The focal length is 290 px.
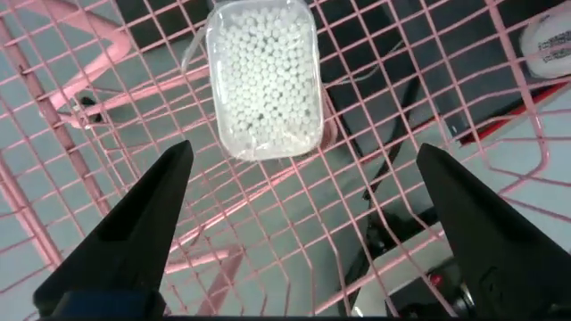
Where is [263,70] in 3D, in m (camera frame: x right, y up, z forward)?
(-0.012, 0.051, 0.159)

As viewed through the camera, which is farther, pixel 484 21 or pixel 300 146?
pixel 484 21

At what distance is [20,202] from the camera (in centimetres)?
25.4

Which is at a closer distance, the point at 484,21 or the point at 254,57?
the point at 254,57

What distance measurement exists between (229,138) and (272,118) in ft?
0.088

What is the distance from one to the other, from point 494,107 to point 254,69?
32.1cm

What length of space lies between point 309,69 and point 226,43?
46mm

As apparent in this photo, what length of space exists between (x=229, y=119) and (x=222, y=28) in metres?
0.048

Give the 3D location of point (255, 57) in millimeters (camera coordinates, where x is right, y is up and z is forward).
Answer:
(-16, 58, 158)

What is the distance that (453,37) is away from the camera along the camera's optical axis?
13.63 inches

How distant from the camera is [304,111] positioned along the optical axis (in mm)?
164

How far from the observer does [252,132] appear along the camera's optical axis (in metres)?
0.165

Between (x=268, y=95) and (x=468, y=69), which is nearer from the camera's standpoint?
(x=268, y=95)

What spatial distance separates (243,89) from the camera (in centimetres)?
16.0

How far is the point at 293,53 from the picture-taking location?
160 mm

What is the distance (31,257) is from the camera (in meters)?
0.797

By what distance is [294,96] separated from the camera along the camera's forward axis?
16.3cm
